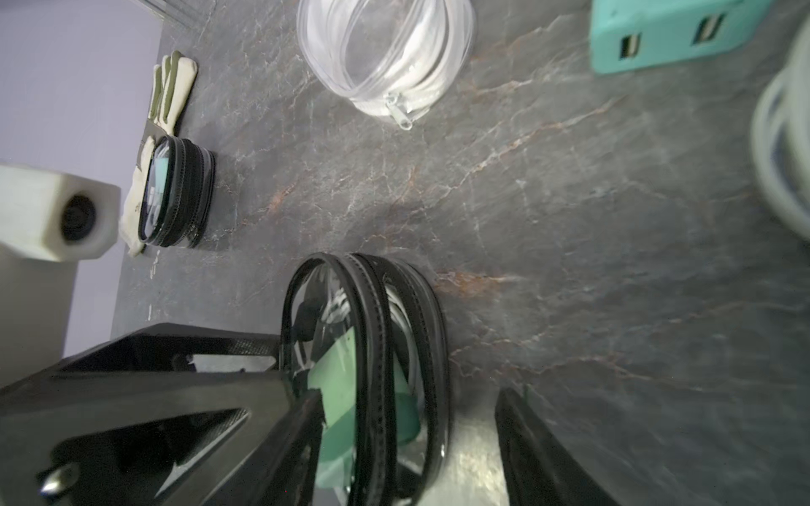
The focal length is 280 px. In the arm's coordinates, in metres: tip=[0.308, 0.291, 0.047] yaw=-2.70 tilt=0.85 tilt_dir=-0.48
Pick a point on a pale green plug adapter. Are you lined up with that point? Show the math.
Pale green plug adapter: pixel (642, 32)
Where the gripper would land if lowered straight down: (432, 395)
Offset right in the image ≈ 0.074 m
Offset up in the image ≈ 0.110 m
Image right, in the arm's axes = (cos(yaw), sin(yaw)) = (cos(-2.70), sin(-2.70)) = (-0.904, -0.427)
Image up, in the arm's axes = (-sin(yaw), cos(yaw)) = (0.427, -0.904)
Move = offset right × image right + offset up × image up = 0.074 × (-0.904, -0.427) + 0.110 × (0.427, -0.904) = (-0.020, -0.131) m
New position = tip + move = (0.308, 0.291) + (-0.020, -0.131) = (0.288, 0.160) m
Distance to move = √((-0.020)² + (-0.131)²) = 0.133 m
Lined up (within 0.02 m)? 0.133 ≥ 0.02, so no
